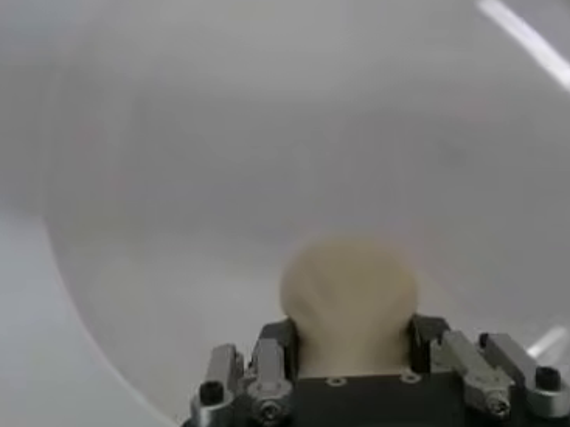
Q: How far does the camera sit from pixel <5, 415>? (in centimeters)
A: 29.2 cm.
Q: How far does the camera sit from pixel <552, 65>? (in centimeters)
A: 28.7 cm.
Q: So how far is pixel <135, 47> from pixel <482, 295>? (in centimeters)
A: 24.1 cm.
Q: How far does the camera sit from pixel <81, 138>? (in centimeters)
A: 28.9 cm.
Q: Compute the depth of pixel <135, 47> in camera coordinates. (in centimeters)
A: 28.6 cm.
